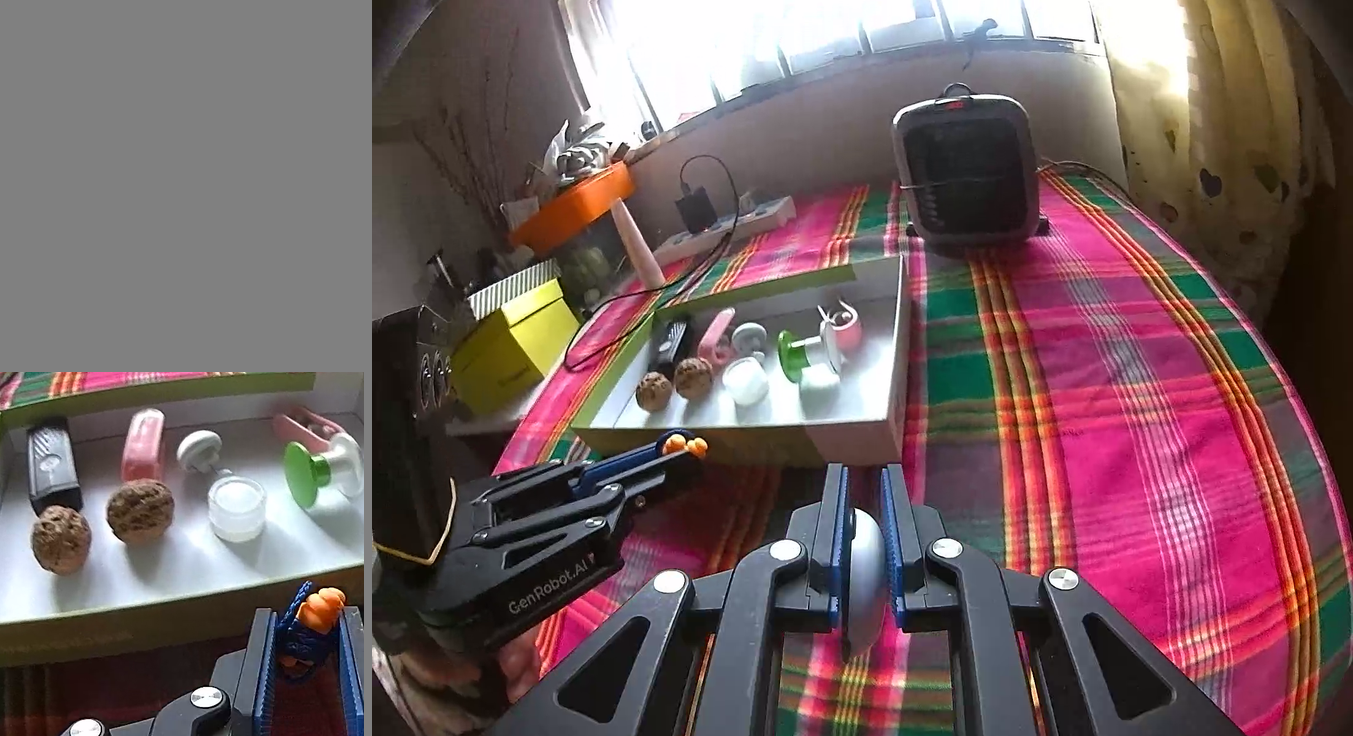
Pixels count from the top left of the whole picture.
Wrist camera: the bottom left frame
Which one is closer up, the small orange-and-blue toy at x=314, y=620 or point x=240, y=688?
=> point x=240, y=688
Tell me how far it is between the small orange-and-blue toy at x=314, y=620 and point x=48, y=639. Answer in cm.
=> 9.4
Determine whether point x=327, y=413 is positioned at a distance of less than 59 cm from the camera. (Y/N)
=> Y
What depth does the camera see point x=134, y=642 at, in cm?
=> 14.7
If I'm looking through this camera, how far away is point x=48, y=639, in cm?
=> 14.0
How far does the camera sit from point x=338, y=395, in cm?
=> 23.1
